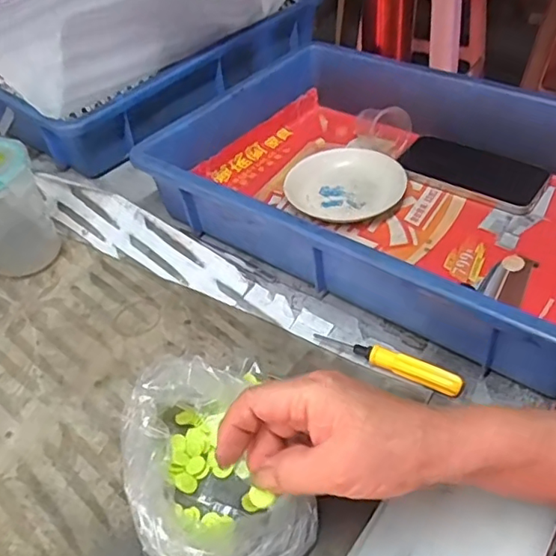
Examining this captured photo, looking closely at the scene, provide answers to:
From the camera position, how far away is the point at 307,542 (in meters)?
0.331

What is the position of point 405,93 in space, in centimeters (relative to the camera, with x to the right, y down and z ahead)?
(13.6, -19.6, 60.4)

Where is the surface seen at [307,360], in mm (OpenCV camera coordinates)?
(23, 63, 434)

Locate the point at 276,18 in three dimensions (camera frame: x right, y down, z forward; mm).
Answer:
(-1, -328, 731)

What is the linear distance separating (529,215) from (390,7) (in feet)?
0.935

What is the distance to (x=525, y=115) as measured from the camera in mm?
535

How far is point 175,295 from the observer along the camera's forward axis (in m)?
0.502

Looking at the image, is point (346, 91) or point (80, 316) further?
point (346, 91)

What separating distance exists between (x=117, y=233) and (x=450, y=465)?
39.6 centimetres

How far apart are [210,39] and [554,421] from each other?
0.545 meters

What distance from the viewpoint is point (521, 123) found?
54.1cm

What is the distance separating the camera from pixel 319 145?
0.635m

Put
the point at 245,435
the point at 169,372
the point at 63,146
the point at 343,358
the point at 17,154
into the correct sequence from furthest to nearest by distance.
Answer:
the point at 63,146
the point at 17,154
the point at 343,358
the point at 169,372
the point at 245,435

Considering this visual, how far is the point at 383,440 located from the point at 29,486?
9.96 inches

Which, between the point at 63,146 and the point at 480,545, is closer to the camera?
the point at 480,545

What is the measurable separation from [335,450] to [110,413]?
0.213 meters

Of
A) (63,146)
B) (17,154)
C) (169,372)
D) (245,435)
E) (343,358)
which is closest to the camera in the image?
(245,435)

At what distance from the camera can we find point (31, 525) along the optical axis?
0.365m

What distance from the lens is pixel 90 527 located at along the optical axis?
36.0cm

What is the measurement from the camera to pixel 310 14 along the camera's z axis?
0.751 meters

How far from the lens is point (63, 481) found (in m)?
0.385

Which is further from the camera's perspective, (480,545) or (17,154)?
(17,154)

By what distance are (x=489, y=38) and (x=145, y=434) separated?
6.667ft
